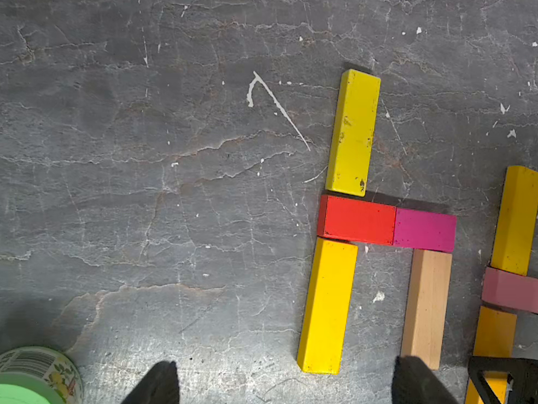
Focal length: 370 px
- Left or right: which way must the jaws travel to line up with the short red block near (351, 219)?
= right
- In which direction and by how much should the end effector translate sideways to align with the short pink block near (425, 230) (cm)?
= 11.2 to the right
- how far do I still have to push forward to be even with the long yellow block near (319, 358)
In cm, please.
= 12.1
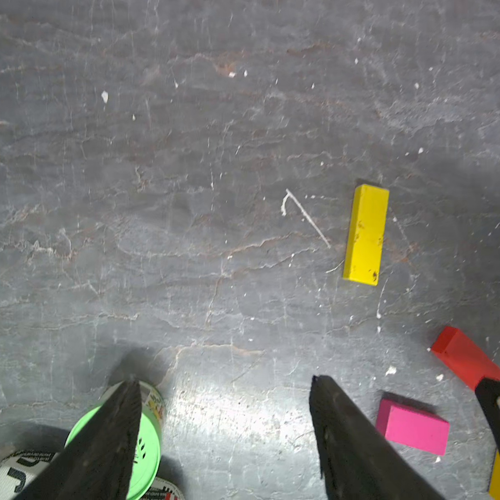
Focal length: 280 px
- Left or right: which way must the jaws travel to line up with the yellow block near (370, 203)?
= right
- In which direction and by how much should the end effector translate sideways to align with the short pink block near (409, 426) (cm)?
= 16.7 to the right
- how far do I still have to push forward to be even with the short pink block near (409, 426)
In cm, please.
= 9.4
